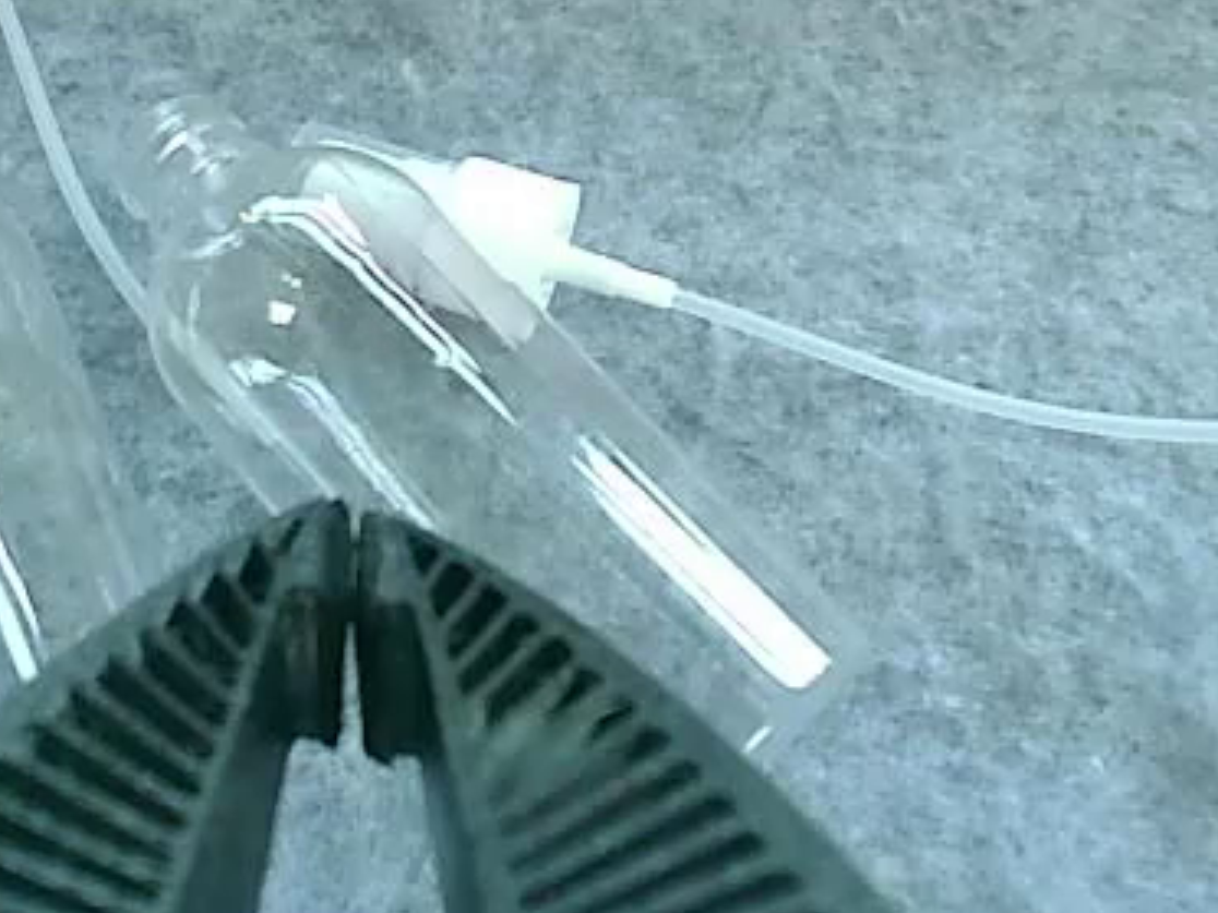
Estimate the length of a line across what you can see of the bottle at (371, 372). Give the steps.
True size ~ 12.4 cm
Edge pixels: (130, 147), (764, 740)
Size in pixels = sqrt((764 - 130)**2 + (740 - 147)**2) = 868 px
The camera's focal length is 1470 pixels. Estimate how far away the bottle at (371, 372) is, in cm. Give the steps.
Distance = focal length * true size / size in pixels = 1470 * 12.4 / 868 = 21.0 cm
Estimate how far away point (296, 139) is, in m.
0.230
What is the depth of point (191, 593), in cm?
11.2
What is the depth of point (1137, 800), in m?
0.186
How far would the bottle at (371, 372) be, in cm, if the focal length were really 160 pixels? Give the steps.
Distance = focal length * true size / size in pixels = 160 * 12.4 / 868 = 2.3 cm
